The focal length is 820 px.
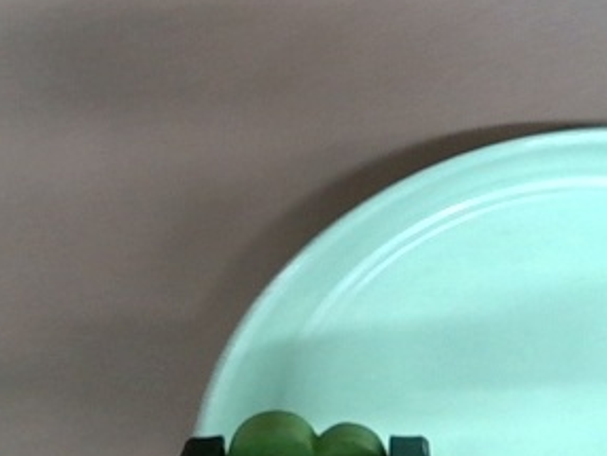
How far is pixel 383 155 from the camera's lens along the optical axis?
208 millimetres

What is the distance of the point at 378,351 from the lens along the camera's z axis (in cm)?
22.2

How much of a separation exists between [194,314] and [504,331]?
8.4 centimetres

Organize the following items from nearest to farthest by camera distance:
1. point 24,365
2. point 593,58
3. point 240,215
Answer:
point 593,58, point 240,215, point 24,365

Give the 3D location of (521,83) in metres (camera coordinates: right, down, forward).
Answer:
(0.054, -0.036, 0.199)

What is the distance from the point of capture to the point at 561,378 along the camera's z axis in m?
0.22

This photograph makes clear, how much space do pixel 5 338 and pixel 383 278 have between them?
0.350ft

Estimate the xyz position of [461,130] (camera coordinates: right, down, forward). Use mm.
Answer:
(40, -25, 204)

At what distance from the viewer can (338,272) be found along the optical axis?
205mm

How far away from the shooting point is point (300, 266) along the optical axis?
19.0cm

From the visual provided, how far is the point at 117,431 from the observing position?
24.2cm

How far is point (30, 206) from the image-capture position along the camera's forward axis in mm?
222

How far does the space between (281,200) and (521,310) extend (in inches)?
2.73

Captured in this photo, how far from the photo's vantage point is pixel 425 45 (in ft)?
0.65

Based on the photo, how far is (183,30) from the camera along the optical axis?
0.666ft

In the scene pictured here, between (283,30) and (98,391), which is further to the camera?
(98,391)

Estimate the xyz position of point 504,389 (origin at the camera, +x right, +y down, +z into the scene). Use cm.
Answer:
(5.5, 4.4, 22.3)

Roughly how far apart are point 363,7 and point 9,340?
0.438ft

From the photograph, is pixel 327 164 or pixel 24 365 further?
pixel 24 365

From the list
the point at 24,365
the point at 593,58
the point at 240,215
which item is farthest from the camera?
the point at 24,365

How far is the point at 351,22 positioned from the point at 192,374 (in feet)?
0.35

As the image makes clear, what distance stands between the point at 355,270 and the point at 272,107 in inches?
1.83

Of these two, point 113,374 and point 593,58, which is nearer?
point 593,58
